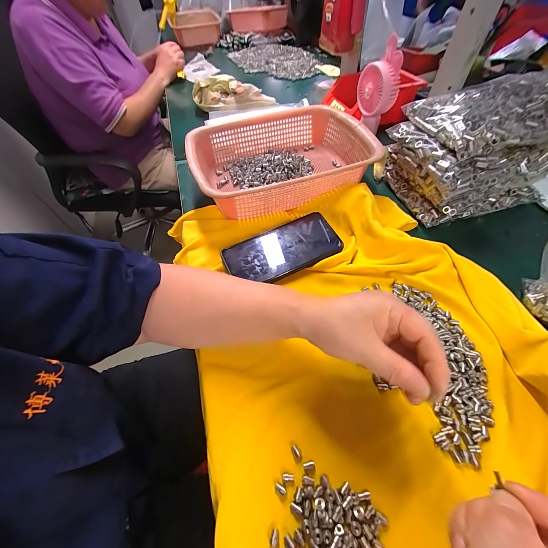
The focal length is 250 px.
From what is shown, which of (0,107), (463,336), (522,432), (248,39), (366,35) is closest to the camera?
(522,432)

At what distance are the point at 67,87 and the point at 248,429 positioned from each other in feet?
3.09

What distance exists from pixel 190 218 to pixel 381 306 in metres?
0.33

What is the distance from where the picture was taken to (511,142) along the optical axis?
1.000ft

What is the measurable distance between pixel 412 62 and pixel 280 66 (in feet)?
1.43

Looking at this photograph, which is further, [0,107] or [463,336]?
[0,107]

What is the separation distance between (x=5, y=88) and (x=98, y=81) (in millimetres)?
226

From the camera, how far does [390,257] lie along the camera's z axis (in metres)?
0.33

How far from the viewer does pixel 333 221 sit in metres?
0.38

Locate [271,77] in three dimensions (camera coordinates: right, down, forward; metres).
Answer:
(-0.007, -0.650, 0.817)

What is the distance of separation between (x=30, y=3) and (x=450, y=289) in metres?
1.05

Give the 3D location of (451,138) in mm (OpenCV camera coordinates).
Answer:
(226, -172, 313)

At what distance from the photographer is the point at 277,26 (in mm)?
1107

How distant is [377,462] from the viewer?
0.22 metres

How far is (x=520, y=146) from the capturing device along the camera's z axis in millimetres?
316

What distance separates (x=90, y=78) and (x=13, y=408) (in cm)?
85.6

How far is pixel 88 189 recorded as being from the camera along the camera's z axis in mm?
956

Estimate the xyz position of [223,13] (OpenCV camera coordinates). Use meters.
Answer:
(-0.219, -1.129, 1.070)

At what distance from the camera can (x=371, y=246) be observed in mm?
348

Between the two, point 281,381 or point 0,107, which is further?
point 0,107

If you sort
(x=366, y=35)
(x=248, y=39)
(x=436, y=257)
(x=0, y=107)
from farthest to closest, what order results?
(x=248, y=39), (x=0, y=107), (x=366, y=35), (x=436, y=257)

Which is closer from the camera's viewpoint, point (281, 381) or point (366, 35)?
point (281, 381)

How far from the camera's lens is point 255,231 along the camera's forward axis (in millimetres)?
378
